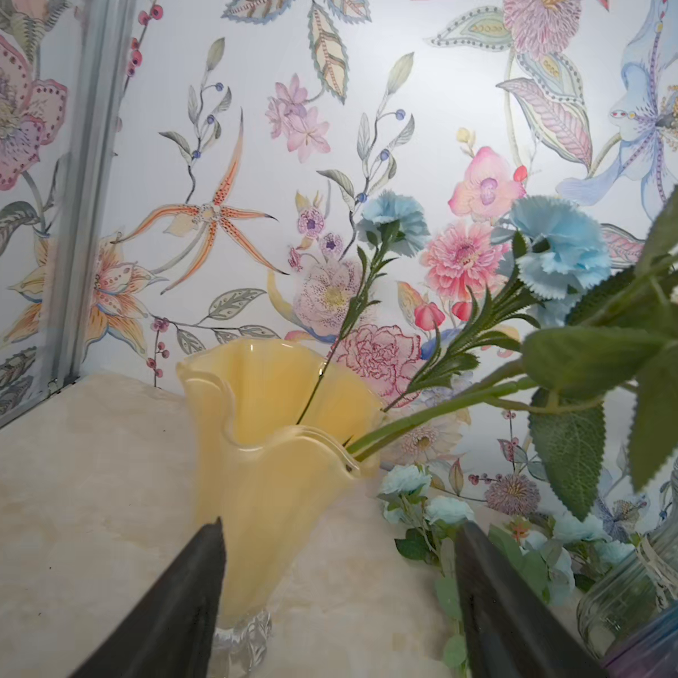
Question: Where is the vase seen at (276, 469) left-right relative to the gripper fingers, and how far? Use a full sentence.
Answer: I need to move sideways to line up with the vase seen at (276, 469), and the move is 1.4 inches to the left.

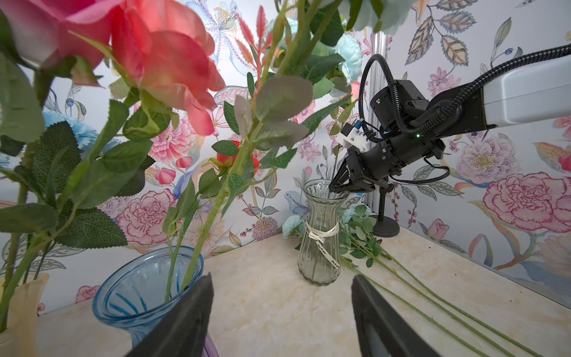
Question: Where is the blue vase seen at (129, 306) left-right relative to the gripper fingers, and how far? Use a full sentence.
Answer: I need to move sideways to line up with the blue vase seen at (129, 306), and the move is 6.4 inches to the left.

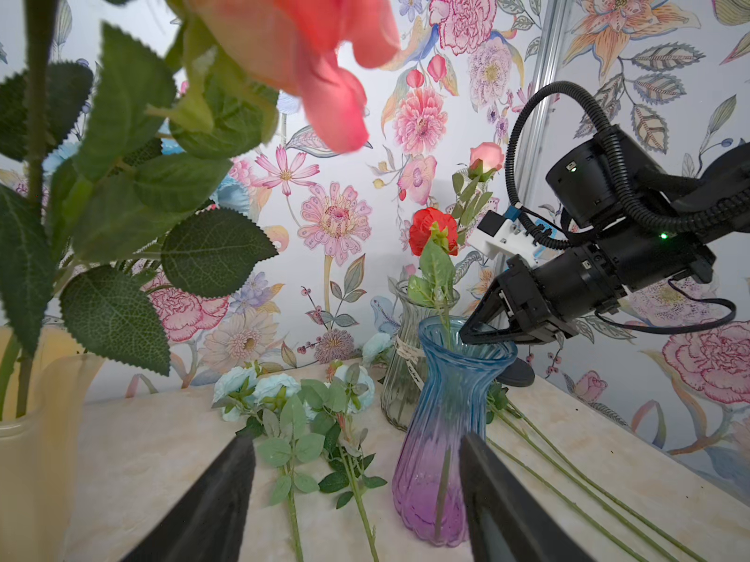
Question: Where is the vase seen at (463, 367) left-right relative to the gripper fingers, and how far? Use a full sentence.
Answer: I need to move sideways to line up with the vase seen at (463, 367), and the move is 4.1 inches to the right.

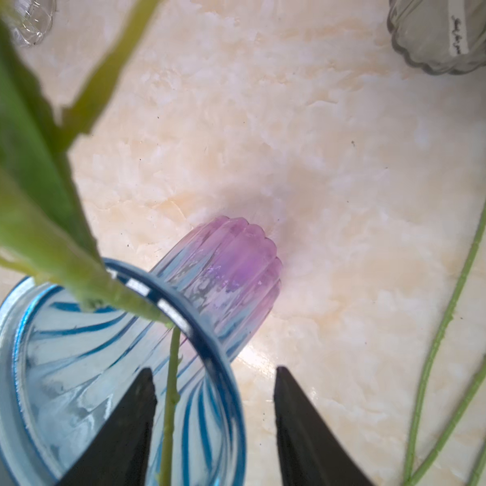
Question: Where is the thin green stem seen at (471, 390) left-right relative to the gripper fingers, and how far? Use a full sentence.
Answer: I need to move sideways to line up with the thin green stem seen at (471, 390), and the move is 9.1 inches to the right.

